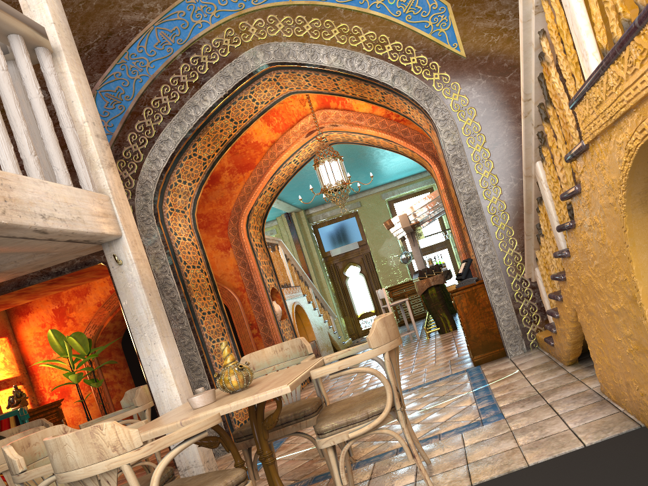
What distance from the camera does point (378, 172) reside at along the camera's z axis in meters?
15.9

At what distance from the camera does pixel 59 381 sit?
37.1 ft

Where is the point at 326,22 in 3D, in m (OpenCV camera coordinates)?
(0.03, -2.71, 7.37)

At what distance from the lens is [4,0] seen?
8.13m

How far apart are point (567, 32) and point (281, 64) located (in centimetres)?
500

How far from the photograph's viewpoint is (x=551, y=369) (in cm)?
530

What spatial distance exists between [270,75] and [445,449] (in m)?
5.38

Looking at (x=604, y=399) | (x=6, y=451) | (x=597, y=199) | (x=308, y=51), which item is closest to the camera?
(x=597, y=199)

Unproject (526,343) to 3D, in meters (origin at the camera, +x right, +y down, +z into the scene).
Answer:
(2.54, 1.26, 6.69)

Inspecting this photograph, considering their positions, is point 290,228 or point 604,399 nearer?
point 604,399

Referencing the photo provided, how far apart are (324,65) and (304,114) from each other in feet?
10.7

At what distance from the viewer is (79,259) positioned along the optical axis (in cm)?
781

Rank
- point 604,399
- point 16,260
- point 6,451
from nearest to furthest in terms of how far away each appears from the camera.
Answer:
1. point 6,451
2. point 604,399
3. point 16,260

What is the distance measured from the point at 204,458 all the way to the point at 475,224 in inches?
153

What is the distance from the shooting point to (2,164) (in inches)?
175

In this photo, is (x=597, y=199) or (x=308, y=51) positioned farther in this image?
(x=308, y=51)

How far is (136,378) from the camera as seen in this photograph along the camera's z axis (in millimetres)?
11898

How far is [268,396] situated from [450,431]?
2.03 m

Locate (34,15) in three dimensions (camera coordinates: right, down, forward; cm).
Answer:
(-238, -189, 564)

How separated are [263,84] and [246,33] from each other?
634 mm

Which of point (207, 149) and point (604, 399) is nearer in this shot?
point (604, 399)

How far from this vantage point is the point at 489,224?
6852 mm

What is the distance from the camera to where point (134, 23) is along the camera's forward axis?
308 inches
